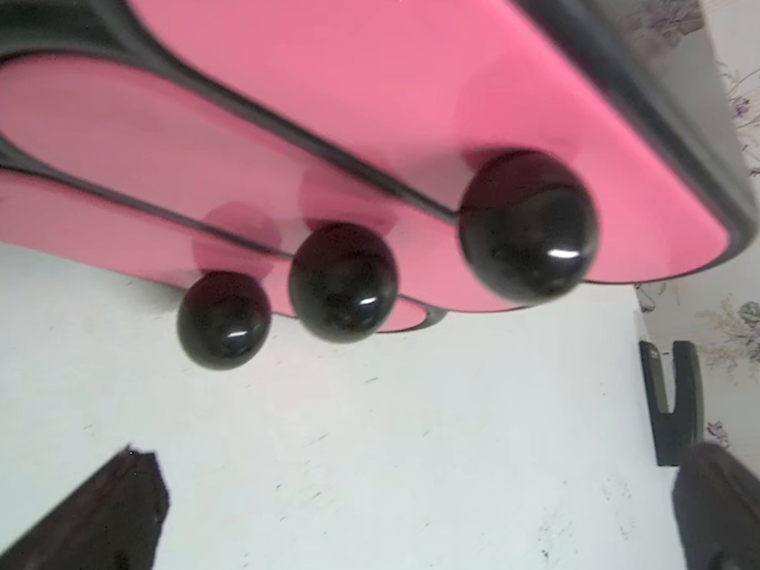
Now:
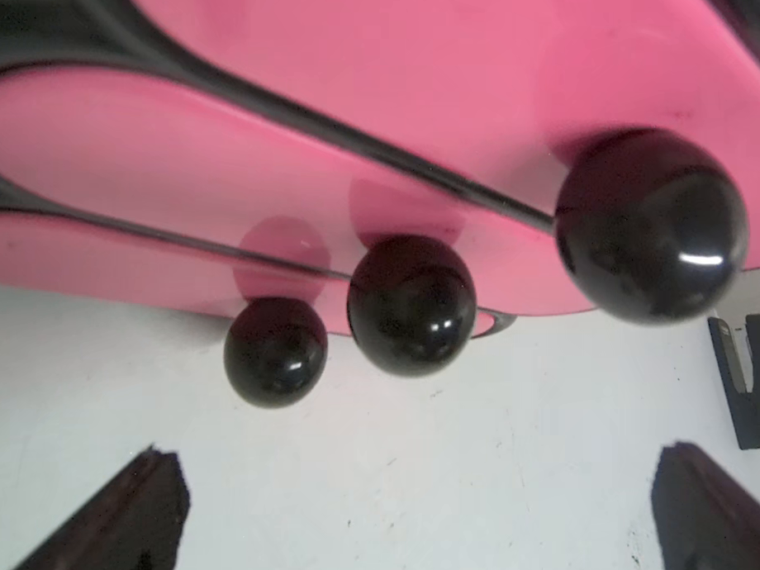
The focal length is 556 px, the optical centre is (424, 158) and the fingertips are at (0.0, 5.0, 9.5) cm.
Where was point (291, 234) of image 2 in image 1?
[247, 216]
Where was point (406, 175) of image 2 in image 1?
[348, 173]
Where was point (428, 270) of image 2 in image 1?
[359, 254]
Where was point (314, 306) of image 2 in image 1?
[261, 283]
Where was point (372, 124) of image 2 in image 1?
[320, 126]
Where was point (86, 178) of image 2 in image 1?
[77, 148]
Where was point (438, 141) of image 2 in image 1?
[373, 145]
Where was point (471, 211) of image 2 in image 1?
[399, 207]
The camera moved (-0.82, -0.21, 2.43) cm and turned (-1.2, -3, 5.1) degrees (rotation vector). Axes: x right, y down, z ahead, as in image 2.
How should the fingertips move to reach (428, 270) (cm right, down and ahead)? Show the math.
Match in image 1: (359, 254)
Lens distortion: small
Without the rotation = (359, 254) rotated by (1.2, 3, -5.1) degrees = (397, 246)
Disparity in x = 397 − 428 = -31 px
Pixels from centre = 397 − 424 = -27 px
Depth = (focal length × move right − pixels from centre × move ahead) ÷ disparity = (556 × (-0.82) − (-27) × 2.43) ÷ (-31) = (-455.92 − (-65.61)) ÷ (-31) = -390.31 ÷ (-31) = 12.6 cm
Right of the camera = (x − centre x) × depth ÷ focal length = (428 − 424) × 12.6 ÷ 556 = 0.1 cm
Down from the camera = (y − centre y) × depth ÷ focal length = (270 − 158) × 12.6 ÷ 556 = 2.5 cm
From the fingertips = (right, down, depth) − fingertips = (0.1, 2.5, 12.6) − (0.0, 5.0, 9.5) = (0.1, -2.5, 3.1) cm
Would the fingertips close on that exact spot? no
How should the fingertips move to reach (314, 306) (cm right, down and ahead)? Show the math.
Match in image 1: (261, 283)
Lens distortion: small
Without the rotation = (261, 283) rotated by (1.2, 3, -5.1) degrees = (304, 282)
Disparity in y = 282 − 306 = -24 px
Pixels from centre = 282 − 158 = 124 px
Depth = (focal length × move down − pixels from centre × move ahead) ÷ disparity = (556 × (-0.21) − 124 × 2.43) ÷ (-24) = (-116.76 − 301.32) ÷ (-24) = -418.08 ÷ (-24) = 17.4 cm
Right of the camera ≈ -3.4 cm
Down from the camera ≈ 4.3 cm
From the fingertips = (right, down, depth) − fingertips = (-3.4, 4.3, 17.4) − (0.0, 5.0, 9.5) = (-3.4, -0.7, 7.9) cm
Would the fingertips close on that exact spot? no
